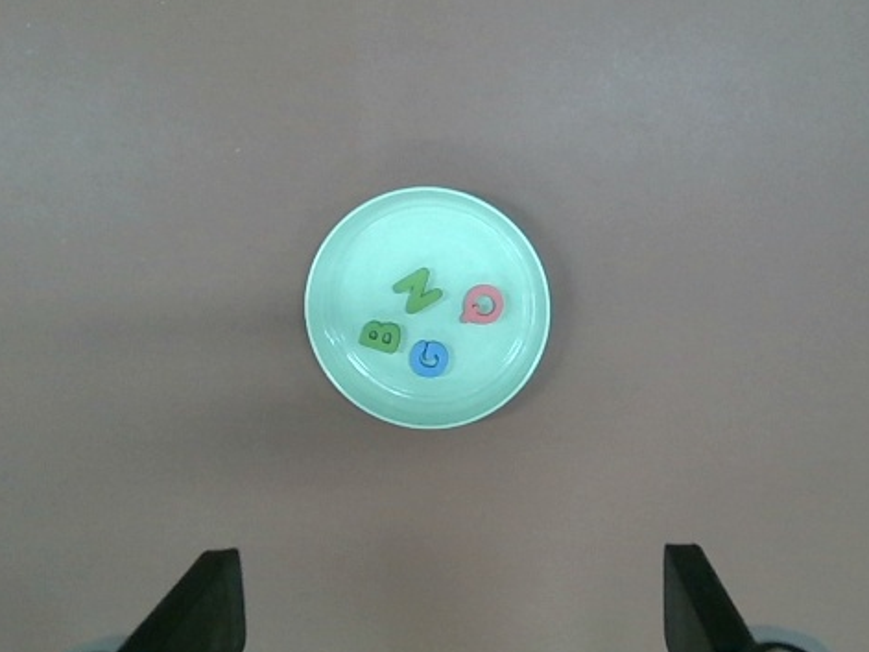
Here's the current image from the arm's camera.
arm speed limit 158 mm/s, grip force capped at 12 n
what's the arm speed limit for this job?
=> 158 mm/s
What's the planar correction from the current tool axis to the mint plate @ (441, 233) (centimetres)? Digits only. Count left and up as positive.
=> (3.3, 6.3)
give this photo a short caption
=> colourful letters on a mint plate
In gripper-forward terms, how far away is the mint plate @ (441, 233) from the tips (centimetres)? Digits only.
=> 43.5
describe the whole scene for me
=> a round mint green plate sits on a plain brownish-grey surface, with four small letter-shaped pieces on it: two green, one pink and one blue. two dark gripper fingers poke in at the bottom corners of the view.
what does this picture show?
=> it shows a few colourful letter pieces on a light green plate, seen from above with a gripper's dark fingers at the bottom edge.
